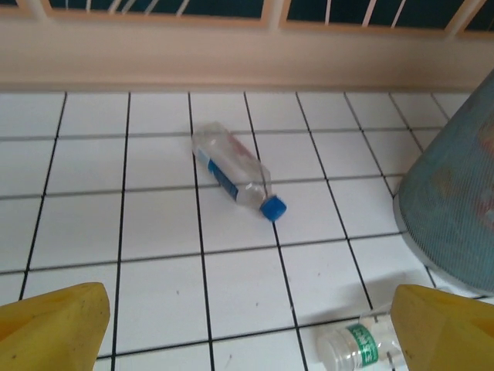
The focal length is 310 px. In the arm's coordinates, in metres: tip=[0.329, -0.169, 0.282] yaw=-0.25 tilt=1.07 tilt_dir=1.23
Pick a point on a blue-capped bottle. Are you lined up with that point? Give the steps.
Blue-capped bottle: pixel (235, 168)
Going straight down, the gripper lands at: (205, 367)
Gap right in the picture ≈ 0.020 m
Gap up in the picture ≈ 0.228 m
Picture right, in the arm's axes = (cos(yaw), sin(yaw)) = (cos(-0.25), sin(-0.25)) = (0.969, -0.247)
Picture up, in the arm's axes = (-sin(yaw), cos(yaw)) = (0.247, 0.969)
Move = gap right × picture right + gap up × picture up = 0.020 × (0.969, -0.247) + 0.228 × (0.247, 0.969) = (0.076, 0.216) m
Target = tip + move = (0.329, -0.169) + (0.076, 0.216) = (0.405, 0.047) m
Length of the move = √(0.076² + 0.216²) = 0.229 m
Lined up (within 0.02 m)? 0.229 ≥ 0.02, so no
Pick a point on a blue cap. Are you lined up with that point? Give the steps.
Blue cap: pixel (273, 208)
Going straight down, the gripper lands at: (205, 367)
Gap right in the picture ≈ 0.070 m
Gap up in the picture ≈ 0.174 m
Picture right, in the arm's axes = (cos(yaw), sin(yaw)) = (cos(-0.25), sin(-0.25)) = (0.969, -0.247)
Picture up, in the arm's axes = (-sin(yaw), cos(yaw)) = (0.247, 0.969)
Move = gap right × picture right + gap up × picture up = 0.070 × (0.969, -0.247) + 0.174 × (0.247, 0.969) = (0.111, 0.151) m
Target = tip + move = (0.329, -0.169) + (0.111, 0.151) = (0.440, -0.018) m
Length of the move = √(0.111² + 0.151²) = 0.187 m
Lined up (within 0.02 m)? 0.187 ≥ 0.02, so no
